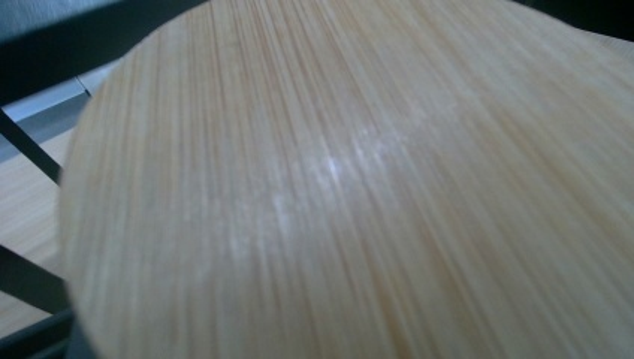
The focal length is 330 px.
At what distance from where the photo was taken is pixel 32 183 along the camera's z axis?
14.02 inches

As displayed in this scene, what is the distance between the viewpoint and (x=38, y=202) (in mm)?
334
